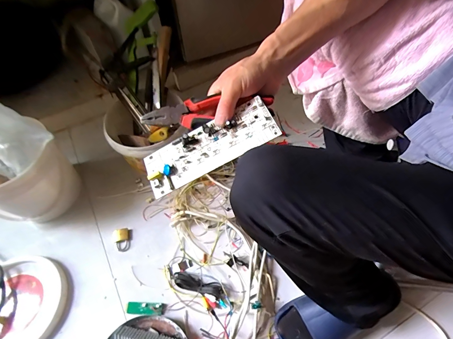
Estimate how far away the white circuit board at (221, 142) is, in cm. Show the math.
Edges: (147, 179), (271, 114)
Actual span ~ 19.3 cm
Span in the image = sqrt((271 - 147)**2 + (179 - 114)**2) = 140 px
Focal length ~ 270 px
Depth = focal length * actual span / span in the image = 270 * 19.3 / 140 = 37.2 cm
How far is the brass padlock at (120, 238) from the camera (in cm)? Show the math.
Edges: (122, 228), (122, 252)
Actual span ~ 6.3 cm
Span in the image = 252 - 228 = 24 px
Depth = focal length * actual span / span in the image = 270 * 6.3 / 24 = 70.9 cm
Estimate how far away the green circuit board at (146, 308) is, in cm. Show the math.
Edges: (126, 307), (165, 309)
Actual span ~ 8.9 cm
Span in the image = sqrt((165 - 126)**2 + (309 - 307)**2) = 39 px
Depth = focal length * actual span / span in the image = 270 * 8.9 / 39 = 61.6 cm
